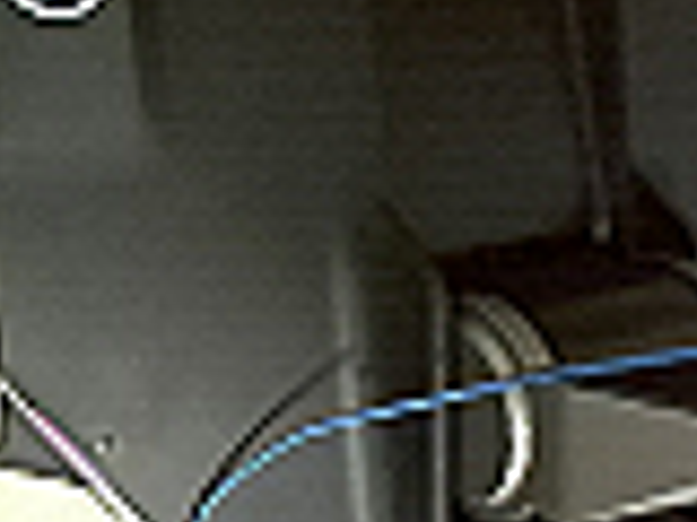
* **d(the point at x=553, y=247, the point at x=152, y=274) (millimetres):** 275
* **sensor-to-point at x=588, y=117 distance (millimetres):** 563
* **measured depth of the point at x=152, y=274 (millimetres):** 403
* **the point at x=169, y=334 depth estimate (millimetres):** 406
